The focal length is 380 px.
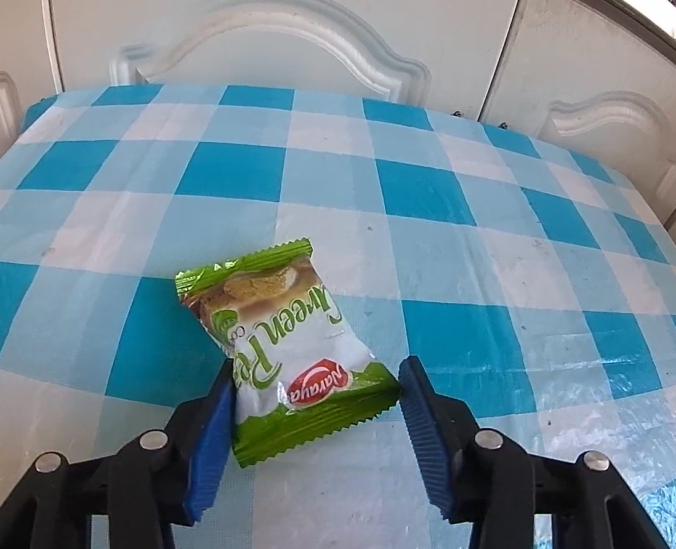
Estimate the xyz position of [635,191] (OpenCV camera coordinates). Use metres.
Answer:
(0.340, -0.093, 0.324)

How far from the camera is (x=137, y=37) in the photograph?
0.794ft

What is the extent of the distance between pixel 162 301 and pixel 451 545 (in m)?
0.143

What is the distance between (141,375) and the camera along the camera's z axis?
0.392ft

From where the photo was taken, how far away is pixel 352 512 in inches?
4.09

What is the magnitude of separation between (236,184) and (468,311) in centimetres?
13.6

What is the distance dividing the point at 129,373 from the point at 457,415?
11.0cm

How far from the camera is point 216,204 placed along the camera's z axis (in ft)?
0.601

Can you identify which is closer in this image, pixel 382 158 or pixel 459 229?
pixel 459 229

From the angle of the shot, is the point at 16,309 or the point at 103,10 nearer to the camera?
the point at 16,309

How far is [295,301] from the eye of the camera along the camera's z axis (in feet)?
0.401

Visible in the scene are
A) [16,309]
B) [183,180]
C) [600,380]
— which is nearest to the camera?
[16,309]

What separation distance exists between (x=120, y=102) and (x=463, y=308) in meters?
0.289

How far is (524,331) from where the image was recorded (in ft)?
0.543

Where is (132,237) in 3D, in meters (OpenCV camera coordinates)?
(-0.097, -0.017, 0.159)

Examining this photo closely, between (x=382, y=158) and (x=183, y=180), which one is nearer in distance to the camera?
(x=183, y=180)

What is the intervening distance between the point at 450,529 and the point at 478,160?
0.812 ft

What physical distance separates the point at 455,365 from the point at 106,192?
0.644ft

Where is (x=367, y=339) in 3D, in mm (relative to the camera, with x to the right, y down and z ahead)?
(12, 26, 148)

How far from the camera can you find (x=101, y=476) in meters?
0.063

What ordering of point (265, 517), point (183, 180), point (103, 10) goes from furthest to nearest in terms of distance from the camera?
point (103, 10) > point (183, 180) > point (265, 517)

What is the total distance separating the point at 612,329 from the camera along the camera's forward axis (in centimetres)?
17.8

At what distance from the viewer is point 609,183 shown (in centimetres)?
31.3
